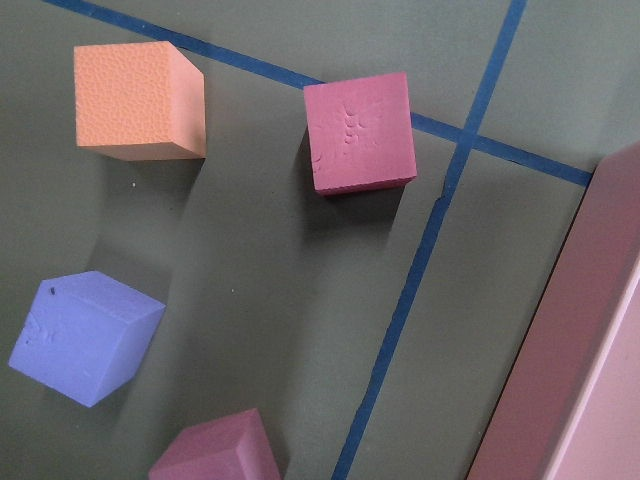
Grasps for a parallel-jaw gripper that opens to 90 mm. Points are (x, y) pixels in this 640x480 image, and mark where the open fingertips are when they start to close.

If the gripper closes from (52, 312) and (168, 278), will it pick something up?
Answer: No

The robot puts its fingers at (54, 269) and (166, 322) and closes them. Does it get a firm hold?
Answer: Yes

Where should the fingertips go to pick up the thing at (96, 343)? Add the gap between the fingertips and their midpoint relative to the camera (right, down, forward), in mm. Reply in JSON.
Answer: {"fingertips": [[97, 267], [120, 397]], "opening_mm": 90, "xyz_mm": [-144, 64, 313]}

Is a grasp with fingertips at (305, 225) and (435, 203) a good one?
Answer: No

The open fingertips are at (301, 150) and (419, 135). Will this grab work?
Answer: Yes

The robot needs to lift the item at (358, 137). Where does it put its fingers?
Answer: [[297, 149], [423, 133]]

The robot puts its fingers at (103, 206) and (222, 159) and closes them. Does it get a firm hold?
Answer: No

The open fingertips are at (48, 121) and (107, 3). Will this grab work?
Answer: No

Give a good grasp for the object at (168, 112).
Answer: [[121, 170], [177, 45]]

